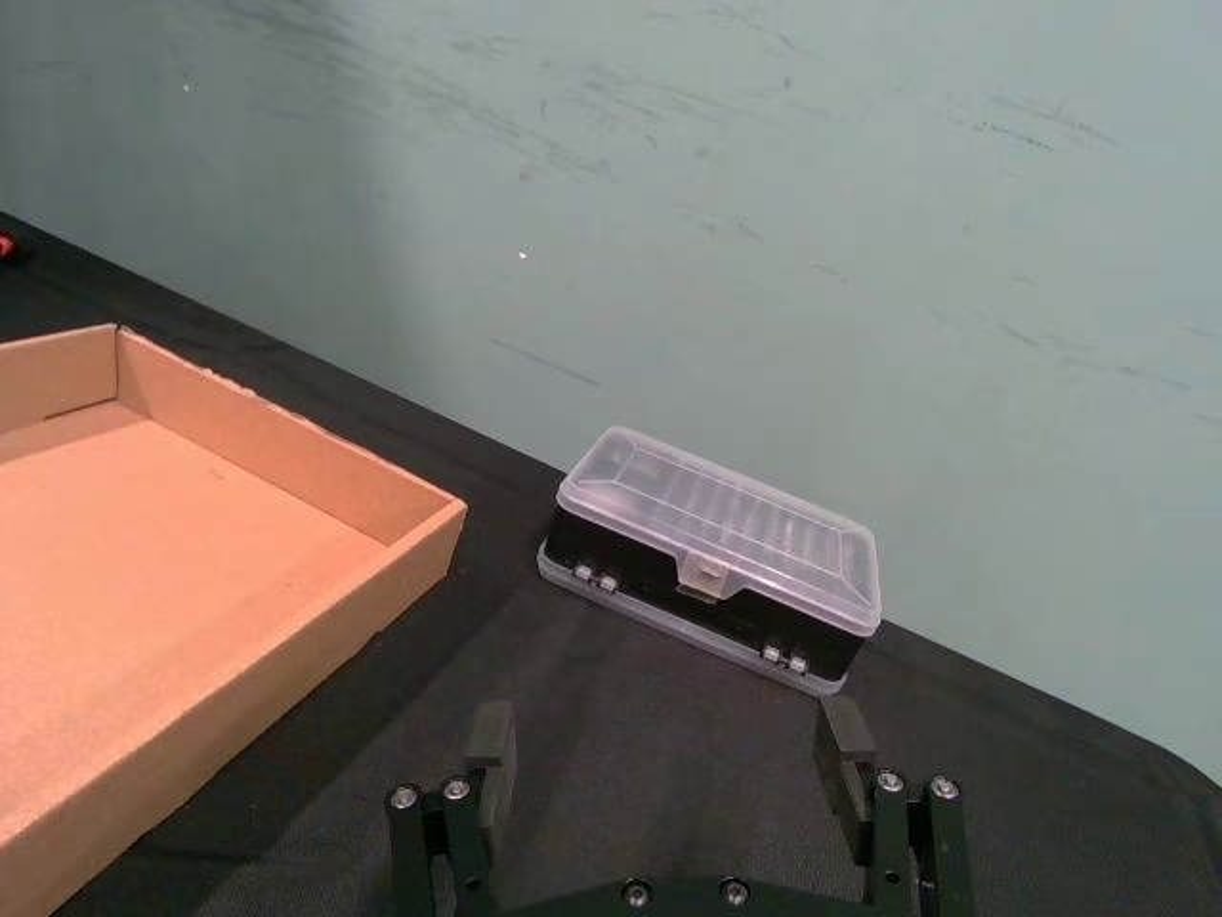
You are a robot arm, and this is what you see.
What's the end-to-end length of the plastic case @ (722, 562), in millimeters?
152
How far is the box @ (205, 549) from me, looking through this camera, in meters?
0.30
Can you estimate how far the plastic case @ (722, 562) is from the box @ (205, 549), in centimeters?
22
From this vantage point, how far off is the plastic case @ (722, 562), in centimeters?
33
